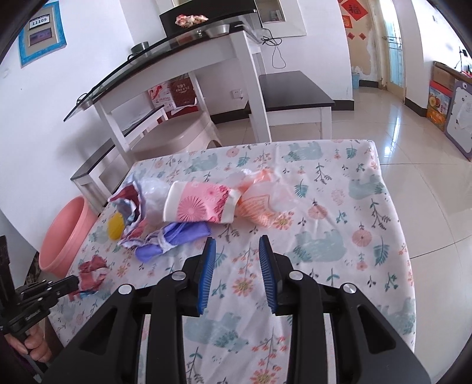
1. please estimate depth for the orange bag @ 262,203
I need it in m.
0.177 m
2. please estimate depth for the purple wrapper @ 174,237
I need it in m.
0.200 m
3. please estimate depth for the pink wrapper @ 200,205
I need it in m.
0.197 m
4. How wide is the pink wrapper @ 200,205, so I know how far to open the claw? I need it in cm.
4.5 cm
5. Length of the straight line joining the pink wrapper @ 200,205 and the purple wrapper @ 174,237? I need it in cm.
5.1 cm
